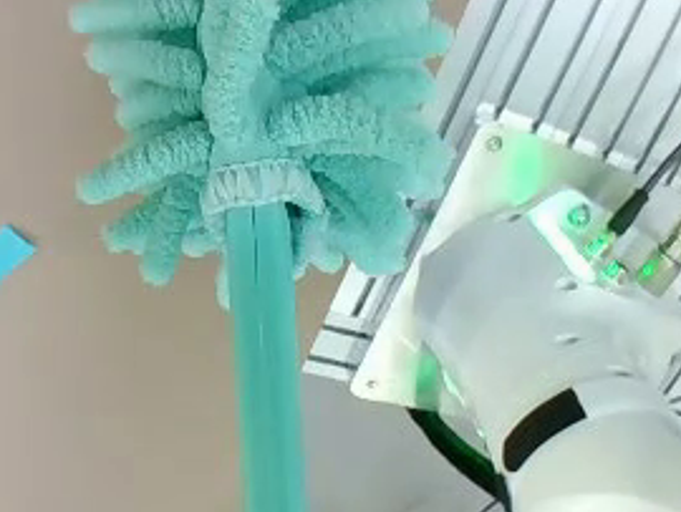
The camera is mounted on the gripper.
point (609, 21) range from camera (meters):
0.574
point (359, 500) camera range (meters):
1.819
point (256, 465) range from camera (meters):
0.130
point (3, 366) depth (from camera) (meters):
0.473
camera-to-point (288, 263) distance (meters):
0.136
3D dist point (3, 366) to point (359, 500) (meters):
1.432
